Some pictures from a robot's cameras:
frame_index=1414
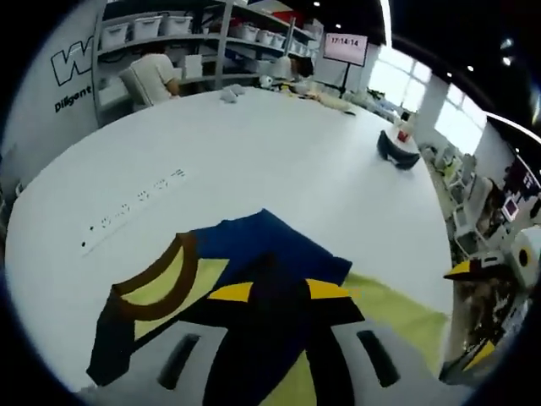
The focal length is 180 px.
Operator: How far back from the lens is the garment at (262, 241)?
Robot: Estimated at 223 millimeters.
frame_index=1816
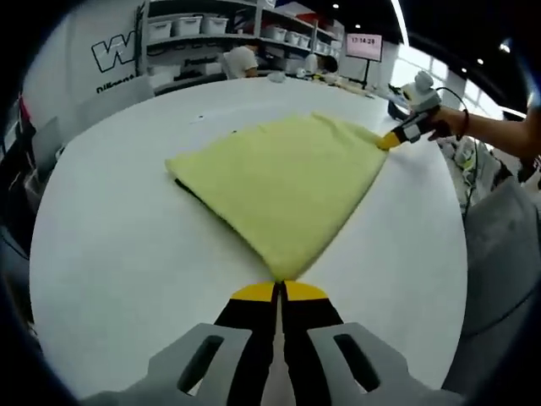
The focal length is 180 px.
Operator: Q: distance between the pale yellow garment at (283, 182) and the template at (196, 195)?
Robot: About 100 millimeters.
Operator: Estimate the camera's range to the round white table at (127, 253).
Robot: 125 millimeters, roughly.
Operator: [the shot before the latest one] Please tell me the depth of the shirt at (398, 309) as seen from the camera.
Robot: It's 176 millimeters away.
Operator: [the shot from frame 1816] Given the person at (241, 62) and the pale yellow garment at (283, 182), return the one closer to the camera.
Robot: the pale yellow garment
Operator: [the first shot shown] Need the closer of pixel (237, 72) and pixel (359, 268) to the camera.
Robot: Pixel (359, 268) sits closer.
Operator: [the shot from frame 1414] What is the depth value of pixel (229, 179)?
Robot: Pixel (229, 179) sits about 311 millimeters away.
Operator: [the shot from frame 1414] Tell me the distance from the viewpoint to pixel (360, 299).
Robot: Approximately 187 millimeters.
